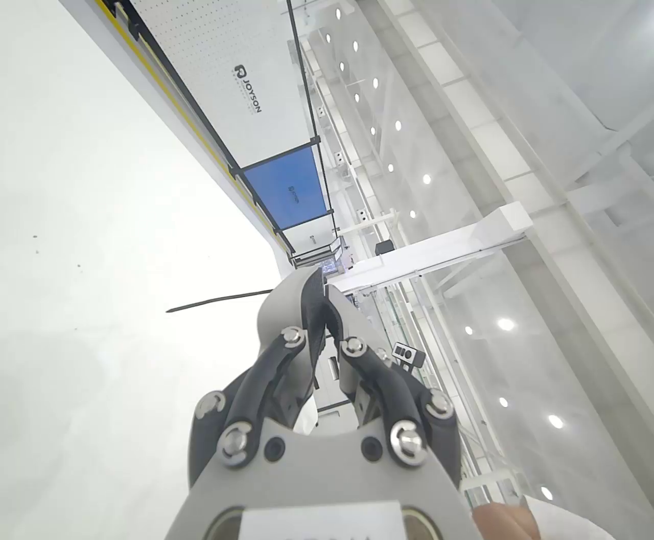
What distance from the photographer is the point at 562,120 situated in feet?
8.606

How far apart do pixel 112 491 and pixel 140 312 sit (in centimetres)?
13.8

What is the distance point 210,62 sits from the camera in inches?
72.36

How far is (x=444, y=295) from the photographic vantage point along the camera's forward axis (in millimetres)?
4871

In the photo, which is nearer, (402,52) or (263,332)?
(263,332)

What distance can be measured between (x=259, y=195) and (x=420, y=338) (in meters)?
4.340

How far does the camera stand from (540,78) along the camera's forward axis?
107.10 inches

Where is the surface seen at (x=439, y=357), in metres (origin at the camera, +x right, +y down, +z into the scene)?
(2.484, 1.534, 4.972)

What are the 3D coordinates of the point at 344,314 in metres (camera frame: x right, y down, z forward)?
(0.009, 0.013, 0.110)

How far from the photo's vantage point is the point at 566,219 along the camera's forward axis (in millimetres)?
2771

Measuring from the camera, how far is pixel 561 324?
296.1 centimetres

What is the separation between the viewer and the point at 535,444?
11.627ft

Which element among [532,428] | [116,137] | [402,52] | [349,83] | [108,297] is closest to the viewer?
[108,297]

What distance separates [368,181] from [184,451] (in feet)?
19.496

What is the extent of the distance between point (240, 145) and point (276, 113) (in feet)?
1.678

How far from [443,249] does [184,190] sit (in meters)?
3.957

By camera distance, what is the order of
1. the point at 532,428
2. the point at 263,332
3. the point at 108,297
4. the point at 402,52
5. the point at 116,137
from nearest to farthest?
1. the point at 263,332
2. the point at 108,297
3. the point at 116,137
4. the point at 532,428
5. the point at 402,52

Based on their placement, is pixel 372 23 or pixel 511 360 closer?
pixel 511 360

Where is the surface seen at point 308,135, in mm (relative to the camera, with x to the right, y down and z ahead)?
(-178, -1684, 2530)

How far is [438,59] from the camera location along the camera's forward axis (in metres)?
3.610

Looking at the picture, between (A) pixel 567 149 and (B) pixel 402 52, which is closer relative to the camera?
(A) pixel 567 149

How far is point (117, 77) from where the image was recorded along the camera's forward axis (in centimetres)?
28.9

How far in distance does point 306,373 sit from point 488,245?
3914 mm
